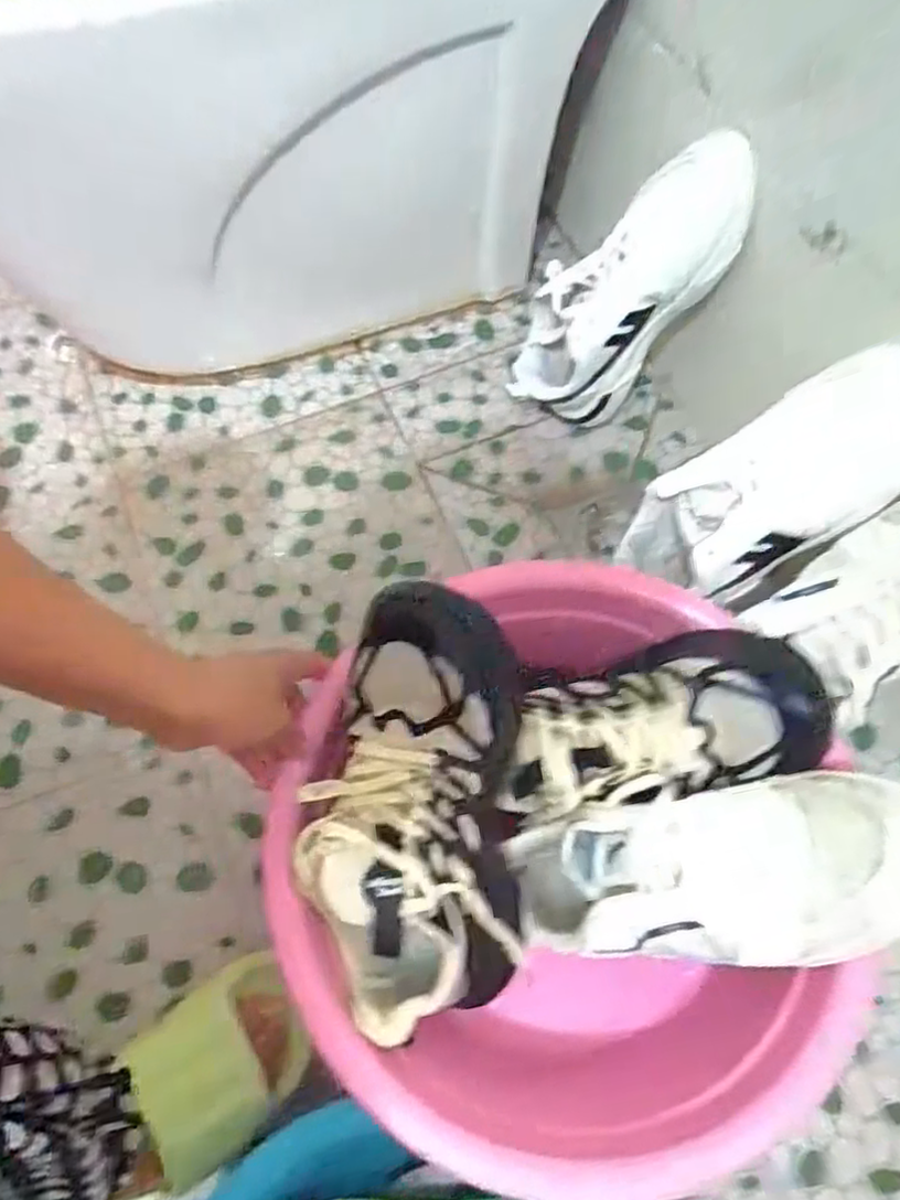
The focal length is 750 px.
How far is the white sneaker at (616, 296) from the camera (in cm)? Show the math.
Opposite edges: (744, 136), (530, 402)
Physical size across the view ≈ 32.1 cm
Apparent size = √((744 - 530)² + (402 - 136)²) = 341 px
Distance = focal length · physical size / apparent size = 750 · 32.1 / 341 = 70.6 cm
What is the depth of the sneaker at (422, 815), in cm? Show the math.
Opposite edges: (405, 582), (405, 1045)
Physical size across the view ≈ 28.6 cm
Apparent size = 1045 - 582 = 463 px
Distance = focal length · physical size / apparent size = 750 · 28.6 / 463 = 46.3 cm
